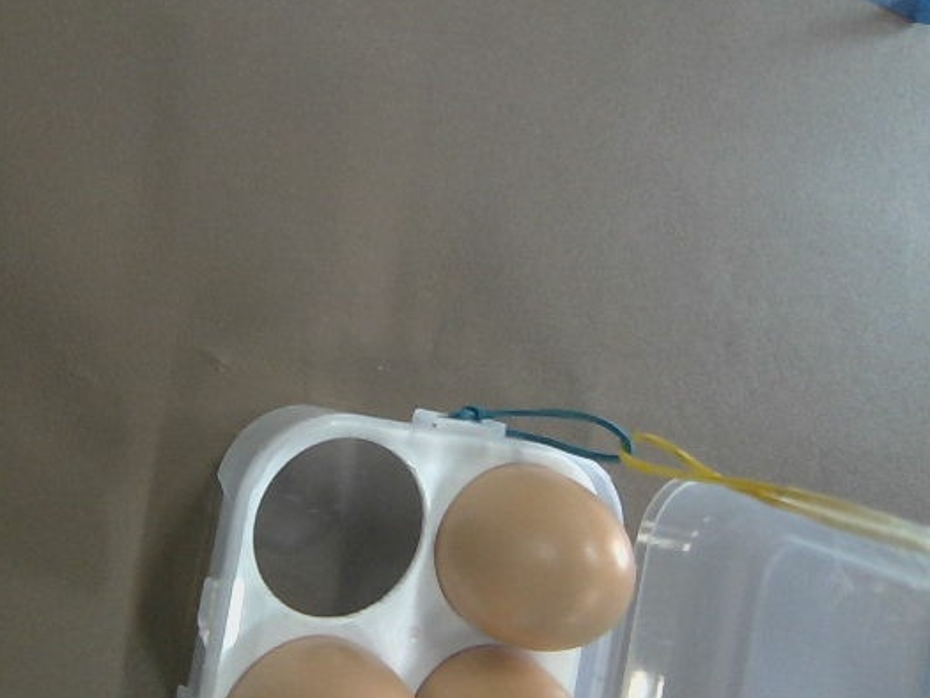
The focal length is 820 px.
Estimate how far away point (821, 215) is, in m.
0.29
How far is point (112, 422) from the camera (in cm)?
20.4
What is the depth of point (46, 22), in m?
0.20
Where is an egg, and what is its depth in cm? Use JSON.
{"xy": [534, 560], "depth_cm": 18.9}
